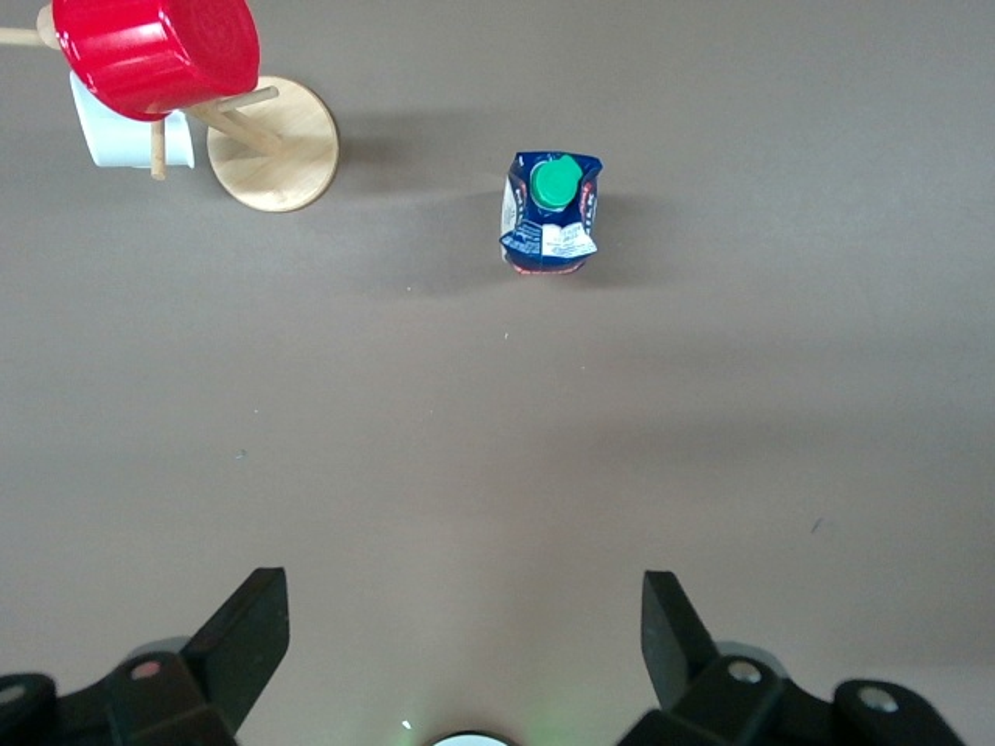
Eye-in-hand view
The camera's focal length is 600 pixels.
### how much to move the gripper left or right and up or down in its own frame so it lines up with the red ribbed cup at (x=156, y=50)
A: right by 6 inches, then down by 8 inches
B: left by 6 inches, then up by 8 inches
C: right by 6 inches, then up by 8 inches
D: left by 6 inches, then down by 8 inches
B

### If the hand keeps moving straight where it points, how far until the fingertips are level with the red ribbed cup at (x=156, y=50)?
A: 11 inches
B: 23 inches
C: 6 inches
C

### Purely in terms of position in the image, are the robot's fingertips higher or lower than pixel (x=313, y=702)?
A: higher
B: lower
A

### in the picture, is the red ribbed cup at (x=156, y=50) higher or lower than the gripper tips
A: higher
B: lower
A

